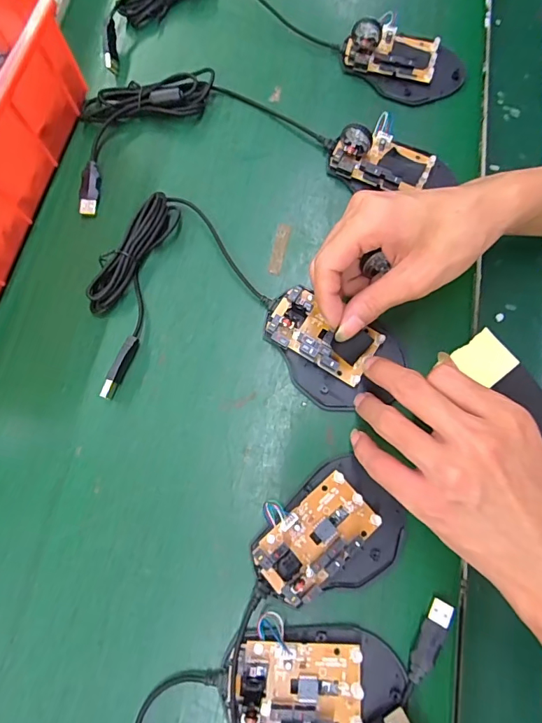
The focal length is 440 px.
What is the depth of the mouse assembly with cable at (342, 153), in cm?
36.5
